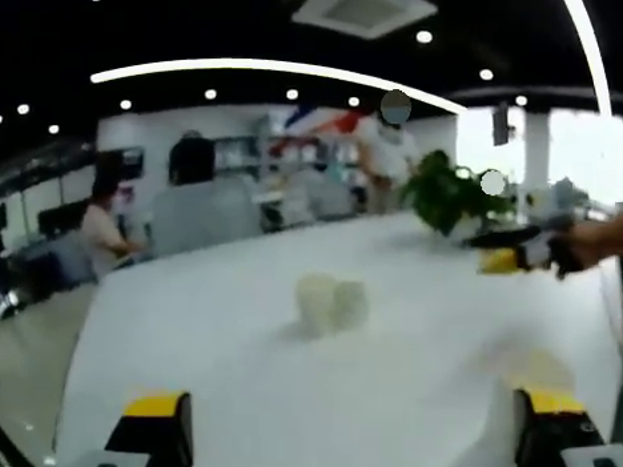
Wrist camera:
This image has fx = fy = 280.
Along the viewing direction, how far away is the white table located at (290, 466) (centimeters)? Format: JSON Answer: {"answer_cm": 20.0}
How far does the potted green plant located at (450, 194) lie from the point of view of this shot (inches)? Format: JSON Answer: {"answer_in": 29.1}
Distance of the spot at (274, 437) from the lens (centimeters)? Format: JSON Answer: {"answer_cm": 23.8}
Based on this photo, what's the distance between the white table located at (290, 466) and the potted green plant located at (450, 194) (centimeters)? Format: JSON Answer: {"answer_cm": 75.9}
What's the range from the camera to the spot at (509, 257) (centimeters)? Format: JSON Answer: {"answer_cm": 27.2}
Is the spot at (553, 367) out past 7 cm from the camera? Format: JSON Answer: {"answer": true}
